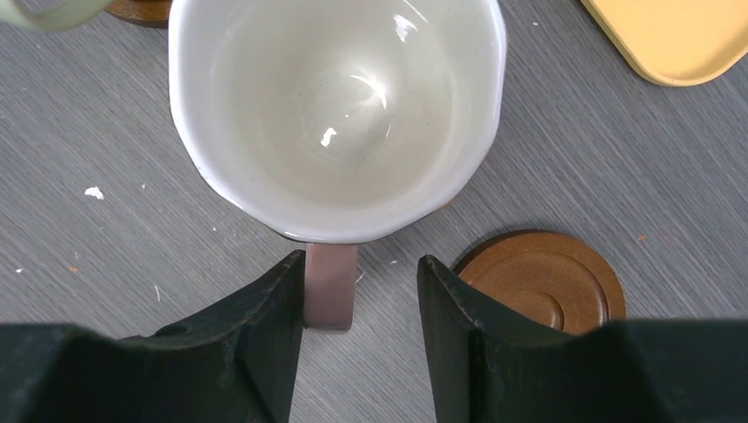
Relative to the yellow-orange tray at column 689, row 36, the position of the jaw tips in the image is lower.
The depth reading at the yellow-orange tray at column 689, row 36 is 20.6 centimetres.
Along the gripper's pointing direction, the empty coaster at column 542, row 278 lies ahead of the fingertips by 3.0 centimetres.
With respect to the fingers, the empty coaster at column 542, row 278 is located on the right.
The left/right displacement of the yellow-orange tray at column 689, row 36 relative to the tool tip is 17.8 centimetres to the right.
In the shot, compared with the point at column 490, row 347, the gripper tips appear higher.
